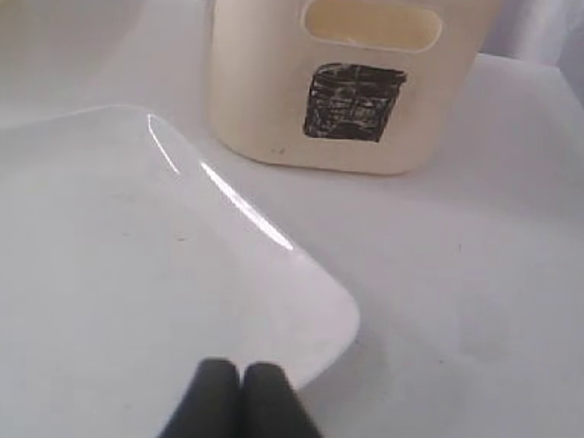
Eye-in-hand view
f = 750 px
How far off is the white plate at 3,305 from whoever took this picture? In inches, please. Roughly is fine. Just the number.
14
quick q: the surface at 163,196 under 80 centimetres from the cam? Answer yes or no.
yes
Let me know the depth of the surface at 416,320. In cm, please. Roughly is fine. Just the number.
40
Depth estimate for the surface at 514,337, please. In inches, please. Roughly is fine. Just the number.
16
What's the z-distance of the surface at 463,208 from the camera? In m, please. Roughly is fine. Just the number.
0.50
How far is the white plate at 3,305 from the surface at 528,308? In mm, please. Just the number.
277
